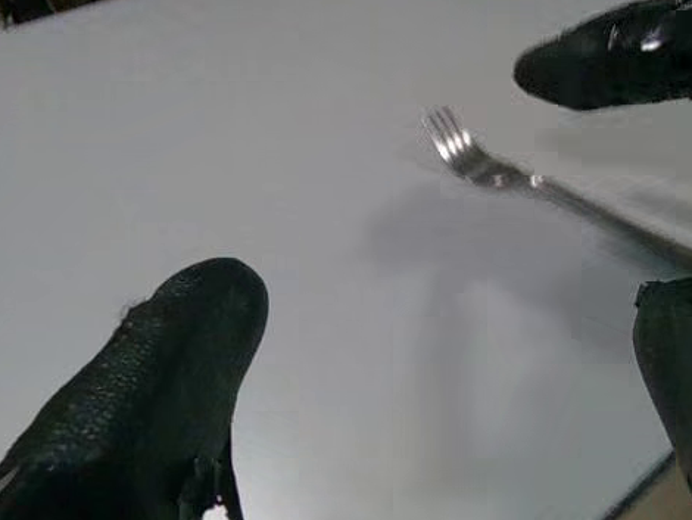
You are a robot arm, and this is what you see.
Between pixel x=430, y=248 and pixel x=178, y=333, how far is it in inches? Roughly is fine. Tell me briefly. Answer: It comes to 8 inches.
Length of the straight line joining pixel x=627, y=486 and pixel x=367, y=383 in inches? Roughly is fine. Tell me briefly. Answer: 4 inches or so.
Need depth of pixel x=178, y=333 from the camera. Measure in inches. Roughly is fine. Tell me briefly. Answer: About 3 inches from the camera.
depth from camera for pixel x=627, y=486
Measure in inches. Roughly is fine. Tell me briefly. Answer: It's roughly 7 inches from the lens.
